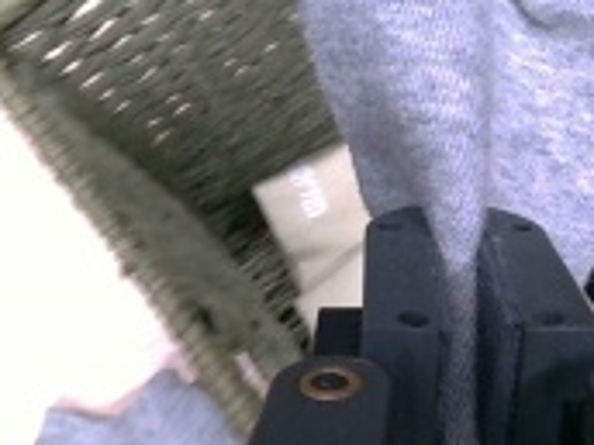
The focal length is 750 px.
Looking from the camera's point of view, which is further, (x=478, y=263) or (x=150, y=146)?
(x=150, y=146)

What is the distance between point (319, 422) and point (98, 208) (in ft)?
0.361

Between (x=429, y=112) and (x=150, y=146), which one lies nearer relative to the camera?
(x=429, y=112)

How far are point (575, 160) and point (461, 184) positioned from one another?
0.041 m

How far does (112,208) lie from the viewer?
0.172 meters

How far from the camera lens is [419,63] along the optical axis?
103 mm

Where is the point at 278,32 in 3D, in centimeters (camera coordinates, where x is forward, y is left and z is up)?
(25.9, 0.5, 6.3)

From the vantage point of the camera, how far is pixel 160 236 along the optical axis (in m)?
0.192

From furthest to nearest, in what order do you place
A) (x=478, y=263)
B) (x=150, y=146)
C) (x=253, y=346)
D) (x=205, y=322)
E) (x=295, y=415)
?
(x=150, y=146)
(x=253, y=346)
(x=205, y=322)
(x=478, y=263)
(x=295, y=415)

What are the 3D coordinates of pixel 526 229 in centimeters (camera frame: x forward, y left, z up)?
(10.5, -3.3, -0.1)

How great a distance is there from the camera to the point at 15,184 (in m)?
0.309

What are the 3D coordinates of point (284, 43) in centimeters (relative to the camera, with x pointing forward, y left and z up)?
(26.7, 0.3, 6.2)

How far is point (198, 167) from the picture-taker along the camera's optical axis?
286 mm

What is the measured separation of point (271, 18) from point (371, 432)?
19.9 centimetres

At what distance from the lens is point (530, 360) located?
0.079 m

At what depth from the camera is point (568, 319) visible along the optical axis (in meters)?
0.080

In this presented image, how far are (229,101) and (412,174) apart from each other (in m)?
0.173

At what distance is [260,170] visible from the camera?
0.927 ft

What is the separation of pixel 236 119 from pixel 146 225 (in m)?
0.106

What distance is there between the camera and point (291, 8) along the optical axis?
24.9cm

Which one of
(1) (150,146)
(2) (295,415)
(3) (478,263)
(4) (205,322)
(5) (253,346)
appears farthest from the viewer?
(1) (150,146)

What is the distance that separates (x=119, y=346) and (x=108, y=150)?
105 millimetres

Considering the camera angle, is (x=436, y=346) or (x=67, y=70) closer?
(x=436, y=346)
